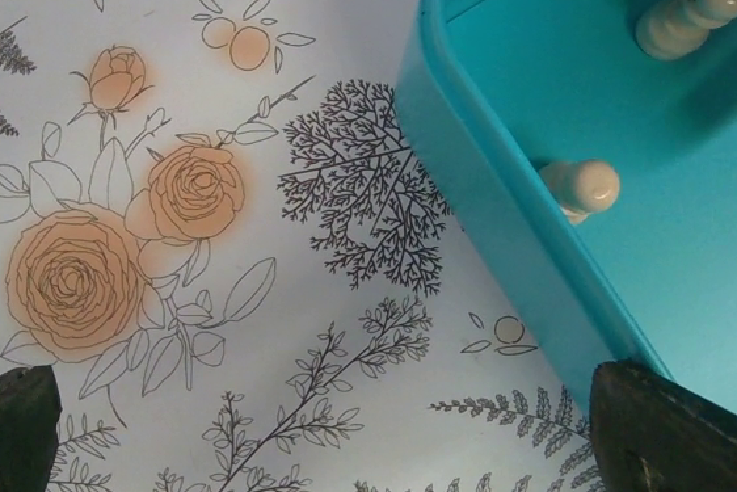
Looking at the gripper, is the teal tray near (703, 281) off to its left or its right?
Right
Looking down the gripper's axis, how far ahead of the tips is the teal tray? Give it in cm. Round it.
5 cm
